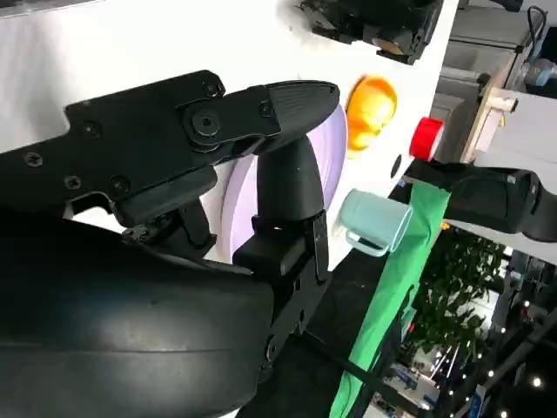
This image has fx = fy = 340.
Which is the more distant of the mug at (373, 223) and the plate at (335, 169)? mug
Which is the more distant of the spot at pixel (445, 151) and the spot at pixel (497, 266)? spot at pixel (497, 266)
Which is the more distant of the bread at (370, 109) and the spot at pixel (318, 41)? bread at (370, 109)
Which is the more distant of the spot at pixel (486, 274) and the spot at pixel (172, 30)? spot at pixel (486, 274)
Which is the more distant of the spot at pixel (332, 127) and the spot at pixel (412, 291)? spot at pixel (412, 291)
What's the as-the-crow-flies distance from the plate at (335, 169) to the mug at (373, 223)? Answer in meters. 0.162
